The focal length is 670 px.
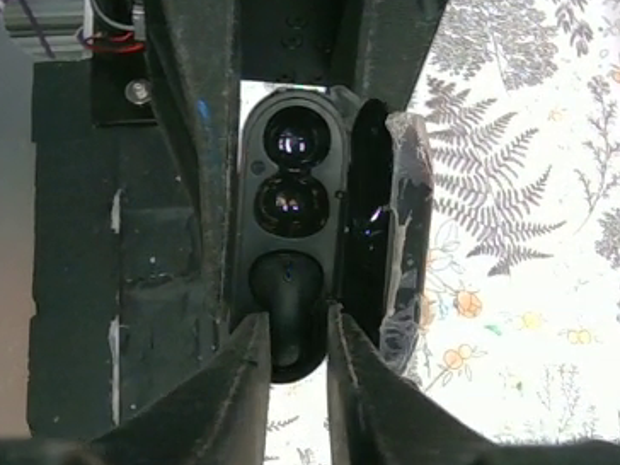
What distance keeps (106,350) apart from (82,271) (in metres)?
0.055

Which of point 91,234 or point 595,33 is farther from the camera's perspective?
point 595,33

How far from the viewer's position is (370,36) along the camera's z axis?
14.8cm

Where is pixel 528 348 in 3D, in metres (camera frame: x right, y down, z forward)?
(0.145, 0.077, 0.442)

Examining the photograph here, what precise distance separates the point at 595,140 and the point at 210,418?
47.2 centimetres

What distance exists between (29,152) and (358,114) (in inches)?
15.01

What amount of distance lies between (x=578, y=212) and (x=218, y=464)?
45.4 cm

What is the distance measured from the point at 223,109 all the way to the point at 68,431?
32.9 centimetres

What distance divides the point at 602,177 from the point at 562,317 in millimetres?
110

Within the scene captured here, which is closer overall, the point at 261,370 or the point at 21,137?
the point at 261,370

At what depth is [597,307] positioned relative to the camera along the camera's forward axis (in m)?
0.453

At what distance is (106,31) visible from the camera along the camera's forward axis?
0.489 m

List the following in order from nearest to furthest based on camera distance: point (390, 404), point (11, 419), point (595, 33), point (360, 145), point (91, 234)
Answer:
1. point (390, 404)
2. point (360, 145)
3. point (11, 419)
4. point (91, 234)
5. point (595, 33)

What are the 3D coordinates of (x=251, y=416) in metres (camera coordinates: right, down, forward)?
(-0.008, 0.025, 0.091)

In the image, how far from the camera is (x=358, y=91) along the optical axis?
0.497ft

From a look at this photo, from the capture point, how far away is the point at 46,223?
451 millimetres

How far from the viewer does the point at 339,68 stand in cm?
17.1

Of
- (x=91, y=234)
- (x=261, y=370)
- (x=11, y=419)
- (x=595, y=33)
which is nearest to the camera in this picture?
(x=261, y=370)

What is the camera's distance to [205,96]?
147 millimetres

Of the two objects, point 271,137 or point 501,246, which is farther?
point 501,246

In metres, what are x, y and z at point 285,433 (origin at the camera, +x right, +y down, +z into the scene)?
(-0.016, 0.126, 0.417)

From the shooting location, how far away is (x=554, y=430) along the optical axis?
426 mm

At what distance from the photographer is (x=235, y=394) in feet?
0.315
